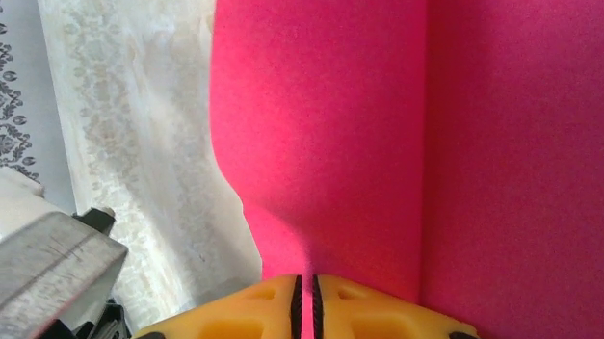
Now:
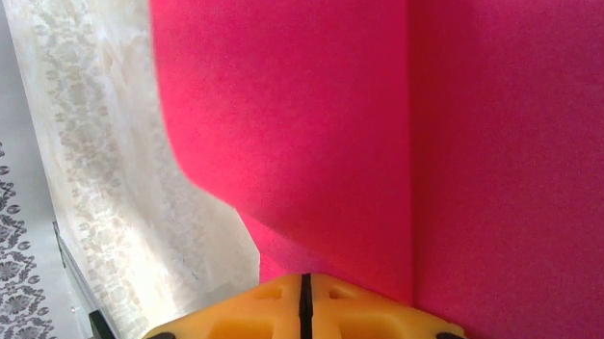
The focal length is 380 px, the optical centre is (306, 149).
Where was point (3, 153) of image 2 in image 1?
[30, 144]
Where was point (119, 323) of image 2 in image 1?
[133, 313]
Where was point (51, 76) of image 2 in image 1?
[78, 73]
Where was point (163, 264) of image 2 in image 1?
[175, 258]
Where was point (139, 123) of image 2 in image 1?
[158, 121]
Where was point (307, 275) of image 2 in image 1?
on the gripper
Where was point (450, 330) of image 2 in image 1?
on the gripper
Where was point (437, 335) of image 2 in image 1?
on the gripper
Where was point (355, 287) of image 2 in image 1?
on the gripper
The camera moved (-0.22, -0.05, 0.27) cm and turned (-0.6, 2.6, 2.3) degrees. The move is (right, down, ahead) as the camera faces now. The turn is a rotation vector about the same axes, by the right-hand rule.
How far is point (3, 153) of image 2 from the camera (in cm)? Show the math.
Same point in image 1: (30, 144)
Lens distortion: small
Without the rotation = (30, 144) rotated by (0.6, -2.6, -2.3) degrees = (3, 152)
Shift in y = 152 - 153 = -1 px, too small to triangulate
Depth ≈ 49.6 cm
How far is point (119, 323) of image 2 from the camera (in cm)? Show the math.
Same point in image 1: (133, 313)
Lens distortion: small
Without the rotation = (133, 313) rotated by (0.6, -2.6, -2.3) degrees = (119, 319)
Shift in y = 319 - 323 = -4 px, too small to triangulate
Depth ≈ 32.9 cm
